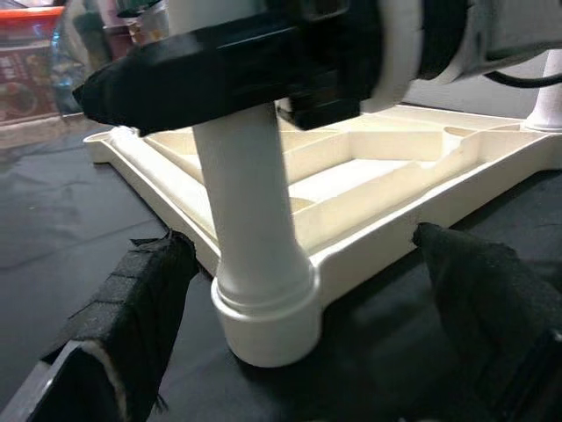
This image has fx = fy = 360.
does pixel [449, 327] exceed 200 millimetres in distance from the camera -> Nope
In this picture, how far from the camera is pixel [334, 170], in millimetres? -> 365 millimetres
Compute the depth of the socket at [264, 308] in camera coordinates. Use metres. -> 0.139 metres
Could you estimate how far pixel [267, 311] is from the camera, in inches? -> 5.5 inches
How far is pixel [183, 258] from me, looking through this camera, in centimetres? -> 9.1 centimetres
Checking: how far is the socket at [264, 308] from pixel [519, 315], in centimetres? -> 9.2 centimetres
